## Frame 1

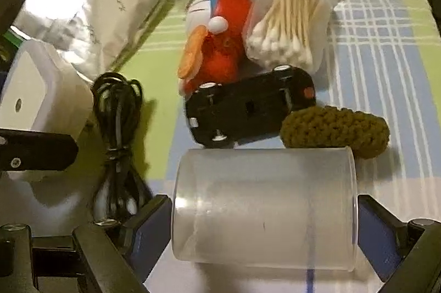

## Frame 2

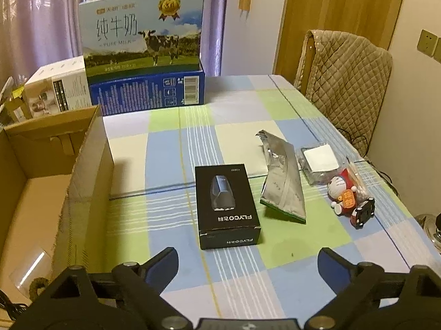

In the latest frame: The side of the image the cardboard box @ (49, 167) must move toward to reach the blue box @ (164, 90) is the right.
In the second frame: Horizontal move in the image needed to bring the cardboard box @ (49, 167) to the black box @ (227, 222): right.
